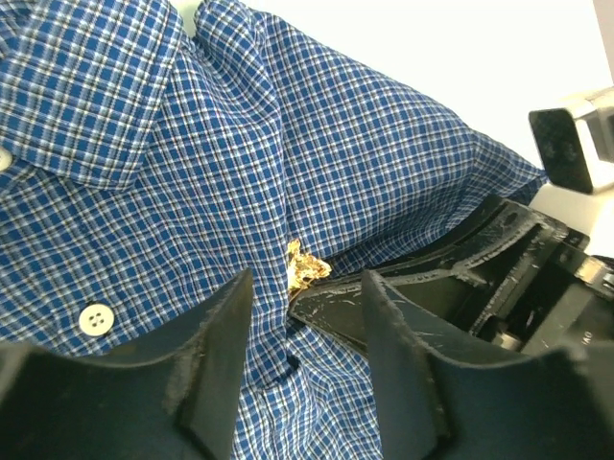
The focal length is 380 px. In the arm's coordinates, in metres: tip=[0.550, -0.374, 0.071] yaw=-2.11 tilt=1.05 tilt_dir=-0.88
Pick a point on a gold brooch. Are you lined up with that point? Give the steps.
Gold brooch: pixel (305, 265)
Spot straight below the gripper: (274, 275)
Error right in the image ≈ 0.020 m
Error up in the image ≈ 0.004 m
Image right, in the arm's axes = (cos(yaw), sin(yaw)) = (cos(-2.11), sin(-2.11)) = (-0.513, -0.858)
Image up, in the arm's axes = (-sin(yaw), cos(yaw)) = (0.858, -0.513)
Move = error right * image right + error up * image up = 0.020 * (-0.513, -0.858) + 0.004 * (0.858, -0.513) = (-0.007, -0.019) m
Goal = tip + move = (0.550, -0.374) + (-0.007, -0.019) = (0.543, -0.393) m
Distance to move = sqrt((-0.007)^2 + (-0.019)^2) = 0.02025 m
Lined up (within 0.02 m)? 0.02025 >= 0.02, so no
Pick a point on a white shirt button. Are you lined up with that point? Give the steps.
White shirt button: pixel (94, 318)
Spot straight below the gripper: (274, 275)
Error right in the image ≈ -0.073 m
Error up in the image ≈ -0.017 m
Image right, in the arm's axes = (cos(yaw), sin(yaw)) = (cos(-2.11), sin(-2.11)) = (-0.513, -0.858)
Image up, in the arm's axes = (-sin(yaw), cos(yaw)) = (0.858, -0.513)
Move = error right * image right + error up * image up = -0.073 * (-0.513, -0.858) + (-0.017) * (0.858, -0.513) = (0.023, 0.071) m
Goal = tip + move = (0.550, -0.374) + (0.023, 0.071) = (0.573, -0.303) m
Distance to move = sqrt(0.023^2 + 0.071^2) = 0.075 m
Lined up (within 0.02 m)? 0.075 >= 0.02, so no
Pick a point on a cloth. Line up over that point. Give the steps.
Cloth: pixel (192, 192)
Spot straight below the gripper: (274, 275)
Error right in the image ≈ -0.037 m
Error up in the image ≈ 0.036 m
Image right, in the arm's axes = (cos(yaw), sin(yaw)) = (cos(-2.11), sin(-2.11)) = (-0.513, -0.858)
Image up, in the arm's axes = (-sin(yaw), cos(yaw)) = (0.858, -0.513)
Move = error right * image right + error up * image up = -0.037 * (-0.513, -0.858) + 0.036 * (0.858, -0.513) = (0.050, 0.013) m
Goal = tip + move = (0.550, -0.374) + (0.050, 0.013) = (0.600, -0.361) m
Distance to move = sqrt(0.050^2 + 0.013^2) = 0.052 m
Lined up to begin with (within 0.02 m)? 0.052 >= 0.02, so no
